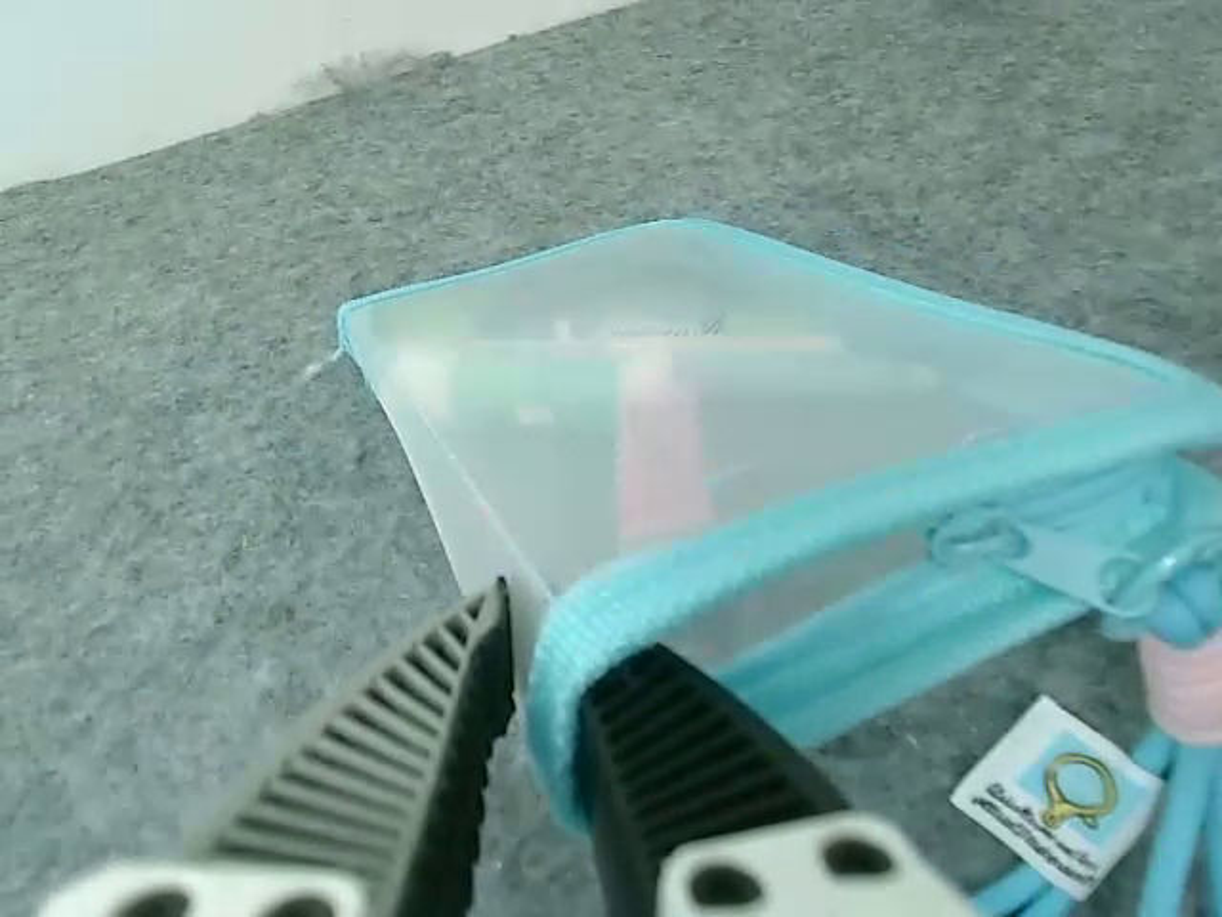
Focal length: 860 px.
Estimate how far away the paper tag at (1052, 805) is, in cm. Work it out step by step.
Actual size ≈ 2.9 cm
Edges: (1016, 851), (1105, 739)
Size in pixels = √((1105 − 1016)² + (851 − 739)²) = 143 px
Depth = focal length × actual size / size in pixels = 860 × 2.9 / 143 = 17.4 cm
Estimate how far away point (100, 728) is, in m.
0.205
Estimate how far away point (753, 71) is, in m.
0.301
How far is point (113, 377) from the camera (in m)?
0.272
